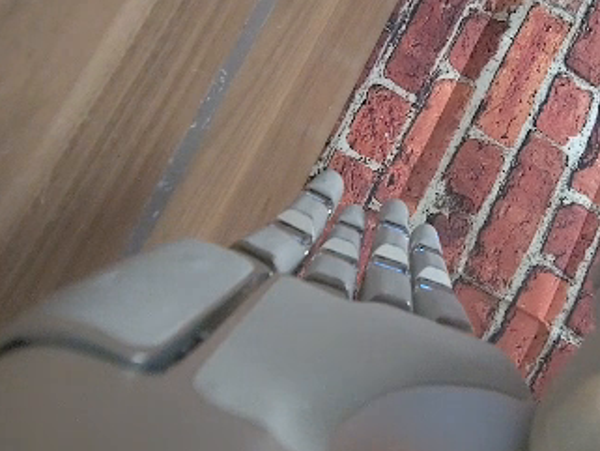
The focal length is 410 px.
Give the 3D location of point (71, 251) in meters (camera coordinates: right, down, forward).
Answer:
(-0.098, 0.010, 0.230)

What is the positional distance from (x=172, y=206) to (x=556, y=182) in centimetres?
42.2

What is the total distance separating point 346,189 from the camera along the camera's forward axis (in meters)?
0.514

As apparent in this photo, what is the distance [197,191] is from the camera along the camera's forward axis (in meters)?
0.301

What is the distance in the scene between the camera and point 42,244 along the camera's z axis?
213 mm

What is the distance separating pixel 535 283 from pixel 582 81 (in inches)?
10.02

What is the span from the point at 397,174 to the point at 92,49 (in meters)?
0.380

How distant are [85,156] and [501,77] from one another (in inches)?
17.90

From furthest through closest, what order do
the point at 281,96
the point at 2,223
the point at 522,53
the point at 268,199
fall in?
the point at 522,53, the point at 268,199, the point at 281,96, the point at 2,223

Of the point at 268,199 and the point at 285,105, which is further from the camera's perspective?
the point at 268,199

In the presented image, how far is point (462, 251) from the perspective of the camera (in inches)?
19.09

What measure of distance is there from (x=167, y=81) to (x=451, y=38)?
406 mm

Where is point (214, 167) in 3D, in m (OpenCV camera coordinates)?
(-0.052, -0.037, 0.306)

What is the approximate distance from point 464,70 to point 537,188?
0.170 meters

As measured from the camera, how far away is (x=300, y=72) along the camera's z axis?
35.0 centimetres

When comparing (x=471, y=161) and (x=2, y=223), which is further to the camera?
(x=471, y=161)

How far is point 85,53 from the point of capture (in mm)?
182

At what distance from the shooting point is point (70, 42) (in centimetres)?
17.4

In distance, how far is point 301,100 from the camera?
380 millimetres

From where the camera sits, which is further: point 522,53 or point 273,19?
point 522,53

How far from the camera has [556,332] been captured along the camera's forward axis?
0.443m

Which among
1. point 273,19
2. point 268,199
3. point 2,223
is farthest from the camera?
point 268,199

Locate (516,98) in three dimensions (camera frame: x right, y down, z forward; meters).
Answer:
(0.271, -0.150, 0.469)
